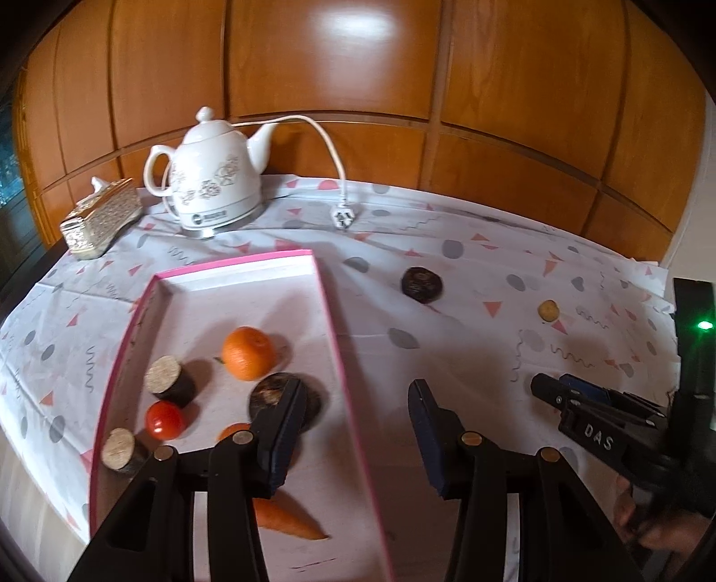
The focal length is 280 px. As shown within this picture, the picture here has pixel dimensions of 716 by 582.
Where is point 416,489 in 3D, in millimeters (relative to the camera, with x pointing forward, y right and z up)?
(147, 39, -114)

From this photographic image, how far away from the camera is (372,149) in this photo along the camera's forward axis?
0.423 m

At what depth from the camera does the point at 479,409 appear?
192mm

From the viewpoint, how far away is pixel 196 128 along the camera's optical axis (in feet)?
0.943

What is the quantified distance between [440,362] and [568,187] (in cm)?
48.4

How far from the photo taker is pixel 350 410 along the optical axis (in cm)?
16.3

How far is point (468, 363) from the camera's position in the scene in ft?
0.738

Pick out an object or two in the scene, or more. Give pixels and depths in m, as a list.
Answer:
- white tablecloth (470, 268): 0.336 m

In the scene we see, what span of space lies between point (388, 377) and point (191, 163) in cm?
37.3

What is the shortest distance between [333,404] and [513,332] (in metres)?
0.205

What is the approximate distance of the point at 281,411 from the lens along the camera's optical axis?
9.2 centimetres

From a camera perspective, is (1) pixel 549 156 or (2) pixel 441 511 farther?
(1) pixel 549 156

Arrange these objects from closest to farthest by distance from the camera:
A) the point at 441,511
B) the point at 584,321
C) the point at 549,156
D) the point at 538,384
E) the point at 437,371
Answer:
1. the point at 441,511
2. the point at 538,384
3. the point at 437,371
4. the point at 584,321
5. the point at 549,156

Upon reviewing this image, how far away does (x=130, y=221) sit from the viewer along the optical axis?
1.342ft

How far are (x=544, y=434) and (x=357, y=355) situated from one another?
0.178 meters

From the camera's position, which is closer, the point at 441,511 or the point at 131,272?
the point at 441,511

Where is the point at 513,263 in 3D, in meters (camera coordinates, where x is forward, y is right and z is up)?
(0.344, 0.227, 0.070)

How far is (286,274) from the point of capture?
28.6 cm
